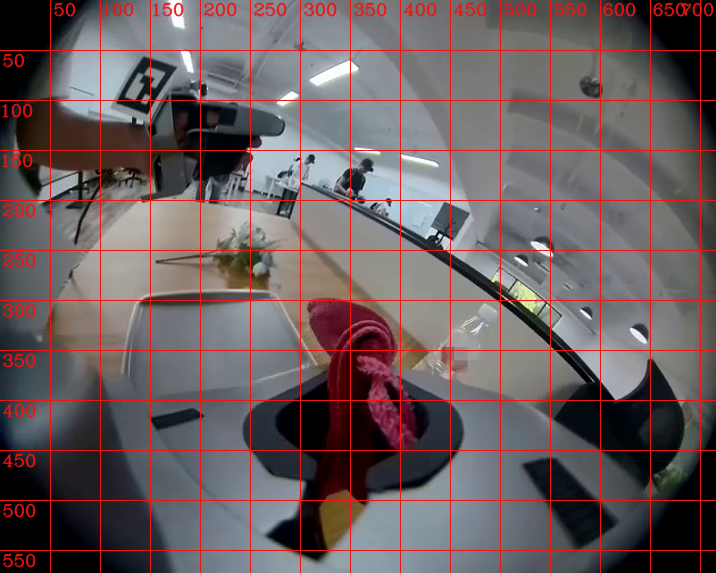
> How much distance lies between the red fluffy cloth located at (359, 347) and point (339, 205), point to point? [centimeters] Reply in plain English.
Straight-line distance, the red fluffy cloth located at (359, 347) to point (339, 205): 72 centimeters.
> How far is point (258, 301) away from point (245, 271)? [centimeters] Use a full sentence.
Point (258, 301) and point (245, 271) are 23 centimeters apart.
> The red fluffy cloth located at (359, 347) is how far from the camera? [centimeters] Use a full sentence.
The depth of the red fluffy cloth located at (359, 347) is 9 centimeters.
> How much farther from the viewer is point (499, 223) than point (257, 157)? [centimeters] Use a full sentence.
Taking point (257, 157) as the reference, point (499, 223) is farther away by 60 centimeters.
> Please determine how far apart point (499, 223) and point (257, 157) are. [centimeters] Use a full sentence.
Between point (499, 223) and point (257, 157), the distance is 751 centimeters.
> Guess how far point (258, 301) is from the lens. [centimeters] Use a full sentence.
The distance from the camera to point (258, 301) is 24 centimeters.
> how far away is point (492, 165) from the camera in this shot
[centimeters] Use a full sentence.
Relative to the camera, point (492, 165) sits at a depth of 212 centimeters.
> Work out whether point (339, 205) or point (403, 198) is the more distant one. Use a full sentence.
Of point (339, 205) and point (403, 198), the one with the larger depth is point (403, 198).
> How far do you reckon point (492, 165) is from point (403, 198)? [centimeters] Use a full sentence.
Going straight from point (492, 165) to point (403, 198) covers 313 centimeters.
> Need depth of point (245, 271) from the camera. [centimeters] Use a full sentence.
From the viewpoint of this photo, point (245, 271) is 40 centimeters away.
